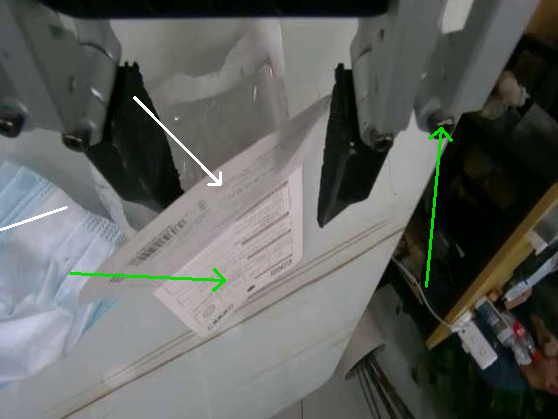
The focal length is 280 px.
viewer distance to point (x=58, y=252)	15.2 centimetres
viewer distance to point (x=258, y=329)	31.5 centimetres
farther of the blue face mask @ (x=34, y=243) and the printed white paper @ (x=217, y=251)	The printed white paper
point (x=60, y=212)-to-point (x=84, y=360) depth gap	7.1 centimetres
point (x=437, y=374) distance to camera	220.5 centimetres
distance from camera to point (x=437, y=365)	202.7 centimetres
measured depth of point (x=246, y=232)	20.2 centimetres
